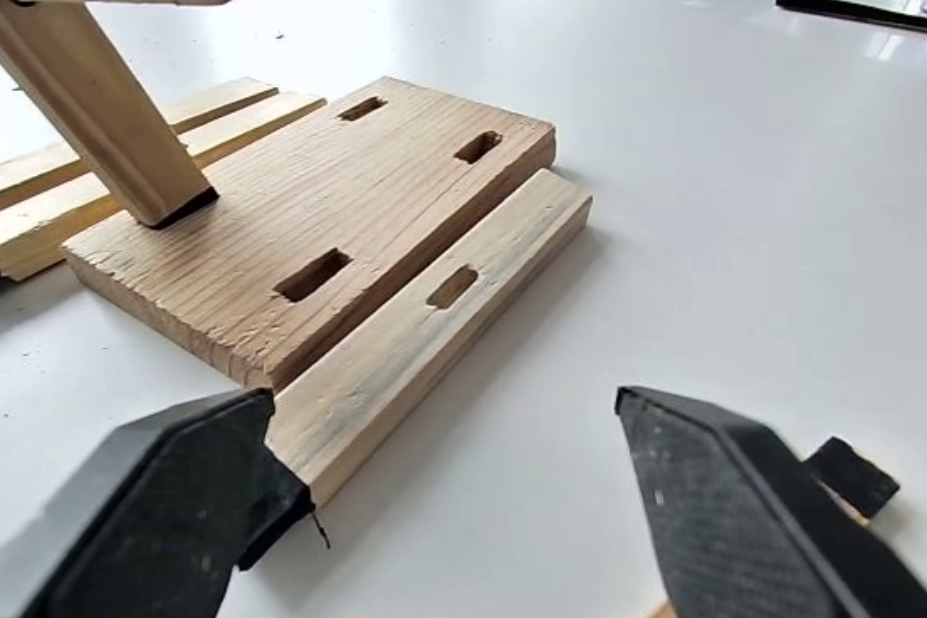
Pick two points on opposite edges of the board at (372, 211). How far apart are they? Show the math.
Physical size ≈ 20.6 cm
Edge pixels: (151, 325), (546, 123)
Size in the image = √((546 − 151)² + (325 − 123)²) = 444 px
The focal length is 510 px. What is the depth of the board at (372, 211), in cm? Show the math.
Distance from the camera = focal length × physical size / size in the image = 510 × 20.6 / 444 = 23.7 cm
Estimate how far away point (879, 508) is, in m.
0.150
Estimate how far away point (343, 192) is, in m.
0.226
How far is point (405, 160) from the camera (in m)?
0.242
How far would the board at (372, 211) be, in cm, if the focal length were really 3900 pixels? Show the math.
Distance from the camera = focal length × physical size / size in the image = 3900 × 20.6 / 444 = 180.9 cm
